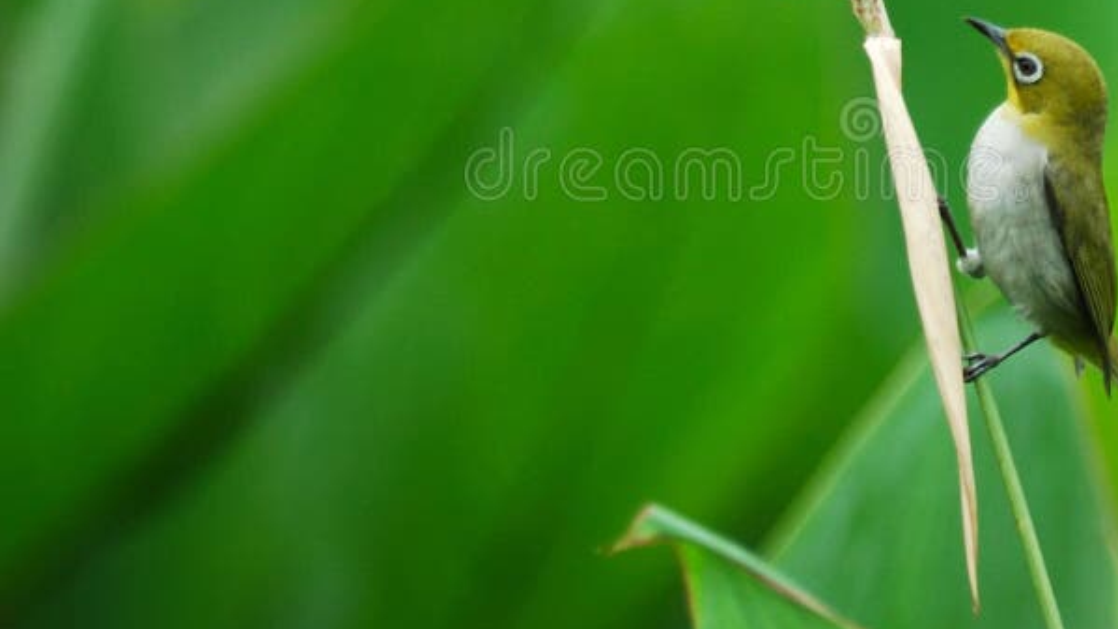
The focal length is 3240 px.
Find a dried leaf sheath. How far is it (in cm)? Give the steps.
Pixel: (928, 277)
Opposite edges: (883, 36), (978, 607)
Apparent size = √((978 − 883)² + (607 − 36)²) = 579 px
Real size ≈ 11.8 cm
Distance = focal length × real size / apparent size = 3240 × 11.8 / 579 = 66.0 cm
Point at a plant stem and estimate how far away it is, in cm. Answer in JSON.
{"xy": [1031, 545], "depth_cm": 68.8}
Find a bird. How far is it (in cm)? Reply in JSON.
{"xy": [1048, 208], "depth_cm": 73.6}
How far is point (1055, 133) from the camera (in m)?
0.74
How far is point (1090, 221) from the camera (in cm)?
74.1
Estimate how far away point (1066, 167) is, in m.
0.74
